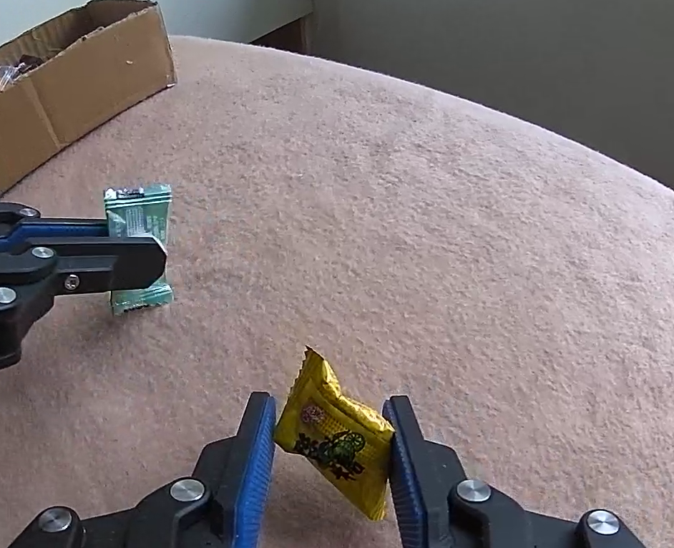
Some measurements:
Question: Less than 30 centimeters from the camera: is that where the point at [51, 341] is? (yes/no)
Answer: Yes

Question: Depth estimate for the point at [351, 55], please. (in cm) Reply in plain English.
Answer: Its depth is about 75.0 centimeters.

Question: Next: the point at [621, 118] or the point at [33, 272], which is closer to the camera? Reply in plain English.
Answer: Should be the point at [33, 272].

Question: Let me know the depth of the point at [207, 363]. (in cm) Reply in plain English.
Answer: Depth: 14.5 centimeters.

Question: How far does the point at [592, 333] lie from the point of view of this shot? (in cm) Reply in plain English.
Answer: Maybe 14.5 centimeters.

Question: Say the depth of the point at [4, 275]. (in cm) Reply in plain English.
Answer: Roughly 9.2 centimeters from the viewpoint.

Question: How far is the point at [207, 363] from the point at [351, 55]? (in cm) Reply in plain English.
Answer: It's about 75.1 centimeters.

